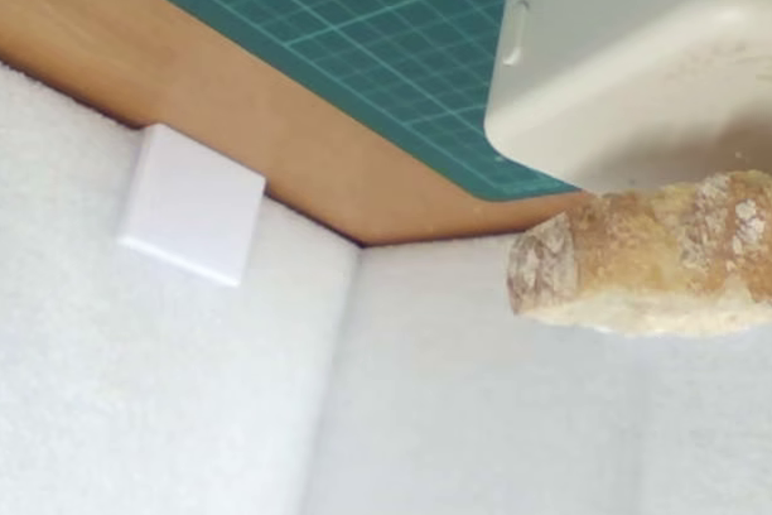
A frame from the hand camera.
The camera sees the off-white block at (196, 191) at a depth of 53.2 cm.
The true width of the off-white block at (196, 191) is 7.8 cm.
